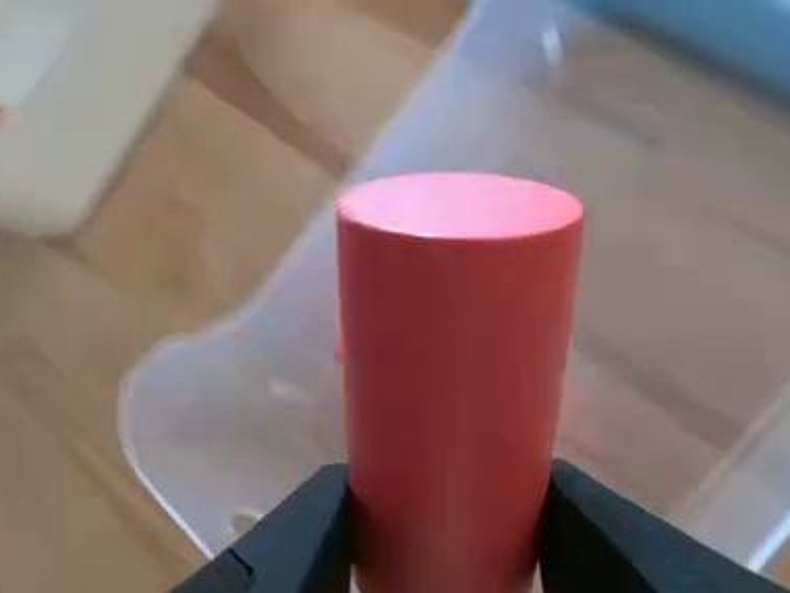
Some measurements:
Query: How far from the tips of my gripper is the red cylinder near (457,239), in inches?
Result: Around 2.0 in
